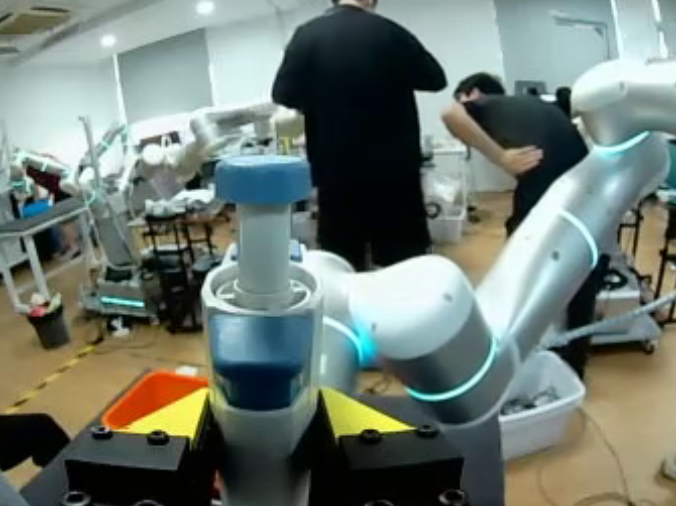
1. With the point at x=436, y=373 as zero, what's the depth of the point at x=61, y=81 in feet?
13.7 feet
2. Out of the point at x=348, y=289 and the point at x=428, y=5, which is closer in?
The point at x=348, y=289
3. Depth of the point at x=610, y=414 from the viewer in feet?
4.8 feet
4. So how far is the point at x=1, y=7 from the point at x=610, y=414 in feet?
15.6 feet
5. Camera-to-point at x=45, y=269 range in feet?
12.1 feet
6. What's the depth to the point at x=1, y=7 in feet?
7.3 feet
